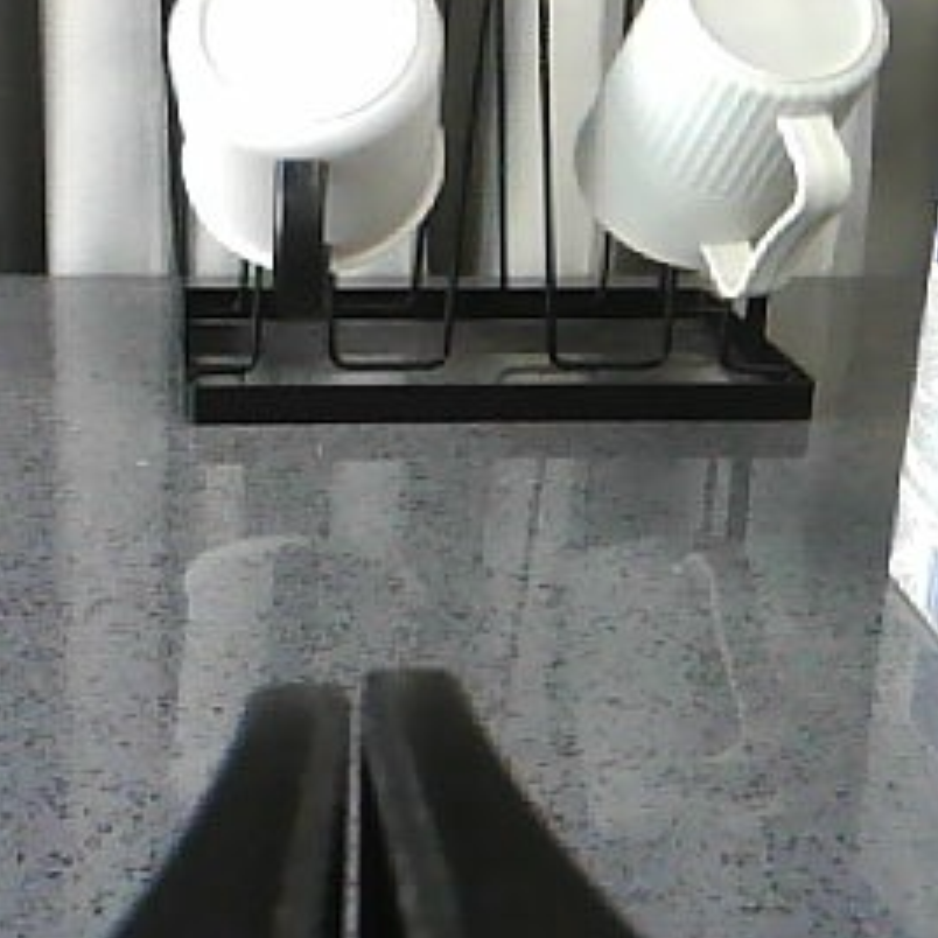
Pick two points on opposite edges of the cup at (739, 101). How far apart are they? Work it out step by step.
Real span ≈ 8.5 cm
Edge pixels: (623, 40), (846, 157)
Span in the image = √((846 − 623)² + (157 − 40)²) = 252 px
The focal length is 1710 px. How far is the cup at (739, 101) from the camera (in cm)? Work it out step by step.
Distance from the camera = focal length × real span / span in the image = 1710 × 8.5 / 252 = 57.7 cm
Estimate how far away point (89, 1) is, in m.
0.73
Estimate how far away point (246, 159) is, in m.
0.54
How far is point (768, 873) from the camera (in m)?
0.35
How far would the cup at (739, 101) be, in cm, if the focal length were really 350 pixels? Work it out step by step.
Distance from the camera = focal length × real span / span in the image = 350 × 8.5 / 252 = 11.8 cm
